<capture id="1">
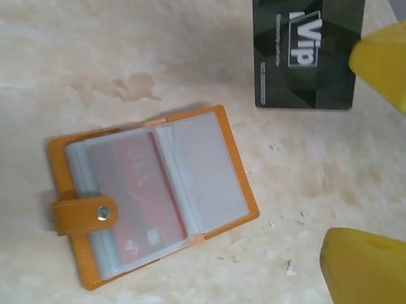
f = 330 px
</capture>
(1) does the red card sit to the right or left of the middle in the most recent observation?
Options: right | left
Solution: left
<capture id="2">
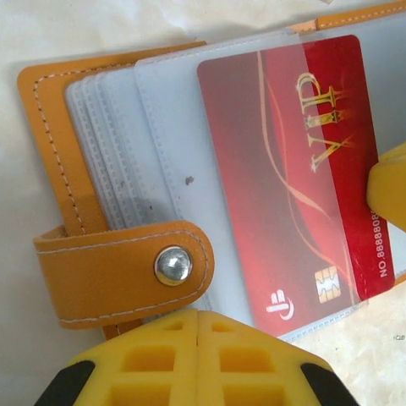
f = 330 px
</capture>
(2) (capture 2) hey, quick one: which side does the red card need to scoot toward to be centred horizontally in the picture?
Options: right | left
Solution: left
